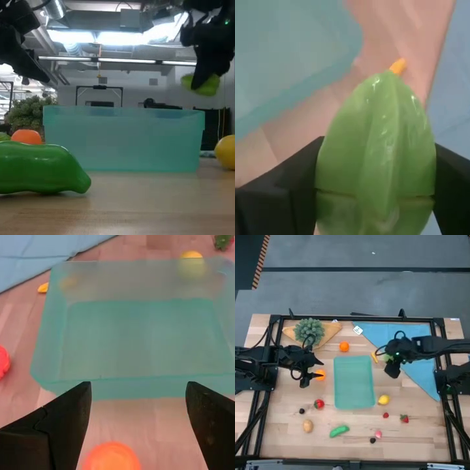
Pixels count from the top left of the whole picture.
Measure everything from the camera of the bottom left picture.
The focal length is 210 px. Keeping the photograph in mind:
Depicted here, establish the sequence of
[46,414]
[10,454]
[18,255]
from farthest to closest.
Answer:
[18,255] > [46,414] > [10,454]

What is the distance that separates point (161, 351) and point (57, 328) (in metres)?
0.145

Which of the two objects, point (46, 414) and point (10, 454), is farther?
point (46, 414)

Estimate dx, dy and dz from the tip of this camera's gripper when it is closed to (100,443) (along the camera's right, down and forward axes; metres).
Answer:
(-0.030, 0.077, 0.116)

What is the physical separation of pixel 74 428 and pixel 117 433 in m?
0.163

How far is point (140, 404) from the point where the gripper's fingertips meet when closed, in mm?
147

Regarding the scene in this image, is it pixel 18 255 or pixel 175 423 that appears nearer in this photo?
pixel 175 423

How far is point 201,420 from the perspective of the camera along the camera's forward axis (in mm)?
87

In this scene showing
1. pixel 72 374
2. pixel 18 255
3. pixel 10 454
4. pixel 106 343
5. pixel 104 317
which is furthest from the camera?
pixel 18 255

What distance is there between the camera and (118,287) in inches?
12.95

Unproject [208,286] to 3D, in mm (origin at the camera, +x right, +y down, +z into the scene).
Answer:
(142, -103, 330)

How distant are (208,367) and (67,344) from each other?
0.190m

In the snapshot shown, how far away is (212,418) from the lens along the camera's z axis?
0.079 metres

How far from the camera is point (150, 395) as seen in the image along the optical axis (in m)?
0.243

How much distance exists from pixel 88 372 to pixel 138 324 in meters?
0.106

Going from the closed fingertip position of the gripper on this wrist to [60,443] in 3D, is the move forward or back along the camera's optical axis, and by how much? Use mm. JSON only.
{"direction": "back", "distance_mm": 42}

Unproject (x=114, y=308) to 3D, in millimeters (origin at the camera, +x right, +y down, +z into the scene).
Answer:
(-6, -70, 335)

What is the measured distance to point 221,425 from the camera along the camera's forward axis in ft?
0.242

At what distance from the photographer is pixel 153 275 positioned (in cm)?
31.3

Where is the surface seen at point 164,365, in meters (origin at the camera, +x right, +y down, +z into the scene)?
(0.062, 0.017, 0.276)

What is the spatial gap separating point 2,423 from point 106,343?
0.157 m

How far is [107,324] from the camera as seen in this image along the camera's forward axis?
0.317 metres

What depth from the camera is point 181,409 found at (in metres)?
0.245

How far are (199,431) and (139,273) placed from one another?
26.8 centimetres

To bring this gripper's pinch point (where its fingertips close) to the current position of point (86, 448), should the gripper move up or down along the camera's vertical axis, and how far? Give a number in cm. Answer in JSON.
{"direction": "down", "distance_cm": 8.2}

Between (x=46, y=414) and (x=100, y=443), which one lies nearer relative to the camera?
(x=46, y=414)

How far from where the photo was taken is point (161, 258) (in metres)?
0.410
